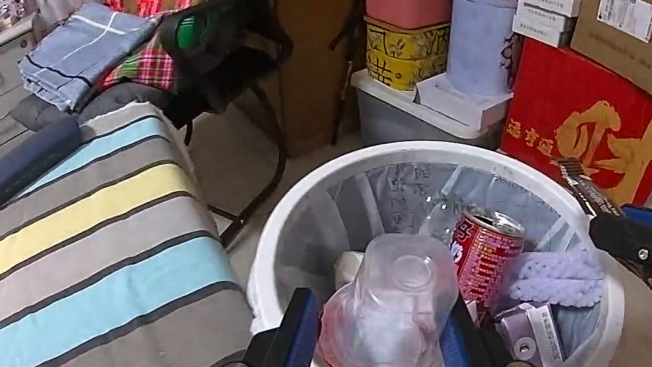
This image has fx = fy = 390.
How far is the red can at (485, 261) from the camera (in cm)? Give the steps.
Real size: about 4.1 cm
Opposite edges: (451, 245), (505, 271)
Size in pixels = sqrt((505 - 451)^2 + (271 - 245)^2) = 60 px
Depth = focal length * real size / size in pixels = 390 * 4.1 / 60 = 26.6 cm
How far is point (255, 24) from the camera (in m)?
0.728
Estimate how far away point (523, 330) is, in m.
0.232
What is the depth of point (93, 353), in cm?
16.5
